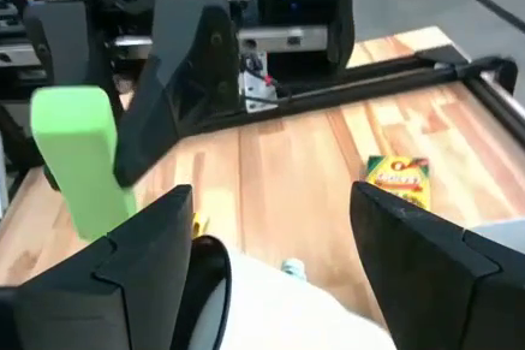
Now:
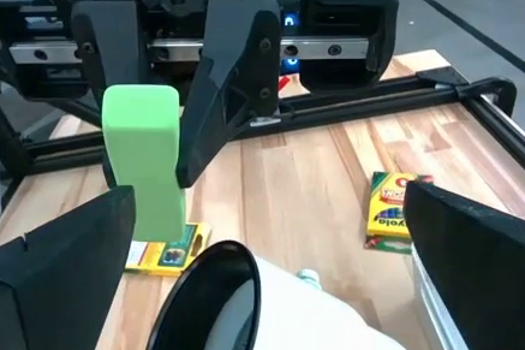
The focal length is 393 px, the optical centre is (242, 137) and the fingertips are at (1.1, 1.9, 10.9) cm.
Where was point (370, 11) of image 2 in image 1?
[327, 0]
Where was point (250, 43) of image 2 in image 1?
[199, 40]
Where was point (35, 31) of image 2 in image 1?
out of view
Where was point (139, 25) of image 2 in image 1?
[90, 26]
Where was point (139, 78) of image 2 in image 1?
[89, 79]
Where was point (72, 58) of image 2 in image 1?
[35, 59]
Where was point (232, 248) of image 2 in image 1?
[209, 243]
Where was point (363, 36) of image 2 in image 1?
[322, 26]
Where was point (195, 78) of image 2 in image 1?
[141, 78]
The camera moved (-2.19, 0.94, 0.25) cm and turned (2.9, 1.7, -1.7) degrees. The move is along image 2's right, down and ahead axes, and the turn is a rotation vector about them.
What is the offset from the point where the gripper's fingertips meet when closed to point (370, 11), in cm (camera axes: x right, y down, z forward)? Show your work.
Match in image 1: (327, 0)
Lens distortion: small
Without the rotation = (327, 0) rotated by (-2.9, -1.7, 1.7) degrees = (317, 25)
Shift in x = 317 - 370 = -53 px
Pixels from centre = 317 - 242 = 75 px
Depth = (focal length · move right - pixels from centre · move ahead) / shift = (393 · (-2.19) - 75 · 0.25) / (-53) = (-860.67 - 18.75) / (-53) = -879.42 / (-53) = 16.6 cm
Right of the camera = (x - centre x) · depth / focal length = (370 - 242) · 16.6 / 393 = 5.4 cm
Down from the camera = (y - centre y) · depth / focal length = (11 - 137) · 16.6 / 393 = -5.3 cm
Offset = (right, down, depth) - fingertips = (5.4, -5.3, 16.6) - (1.1, 1.9, 10.9) = (4.3, -7.2, 5.7) cm
Between the fingers? no
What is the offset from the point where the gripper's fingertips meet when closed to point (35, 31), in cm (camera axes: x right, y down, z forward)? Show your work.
Match in image 1: out of view, so can't triangulate
Depth by eye ≈ 18.3 cm
Right of the camera = (x - centre x) · depth / focal length = (35 - 242) · 18.3 / 393 = -9.6 cm
Down from the camera = (y - centre y) · depth / focal length = (31 - 137) · 18.3 / 393 = -4.9 cm
Offset = (right, down, depth) - fingertips = (-9.6, -4.9, 18.3) - (1.1, 1.9, 10.9) = (-10.7, -6.8, 7.4) cm
Between the fingers? no
